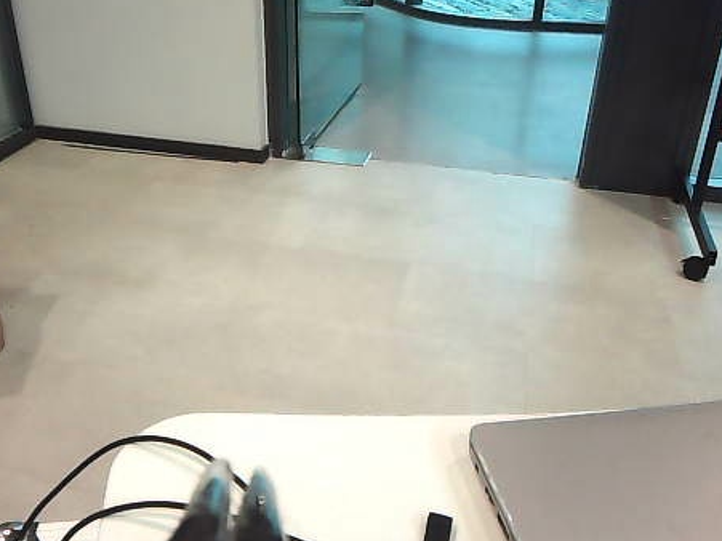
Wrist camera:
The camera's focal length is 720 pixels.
Question: From the wrist camera view, how far is the silver laptop from the fingertips?
Answer: About 35.4 cm.

